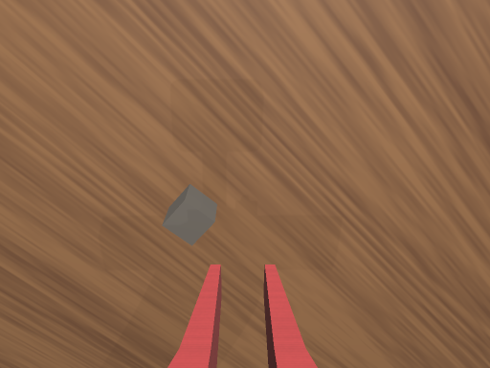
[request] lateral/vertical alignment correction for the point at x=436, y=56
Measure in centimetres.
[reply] 11.1 cm to the right / 6.2 cm up.
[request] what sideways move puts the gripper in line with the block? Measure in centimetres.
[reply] 3.2 cm to the left.
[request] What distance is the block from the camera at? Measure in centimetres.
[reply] 20.5 cm.
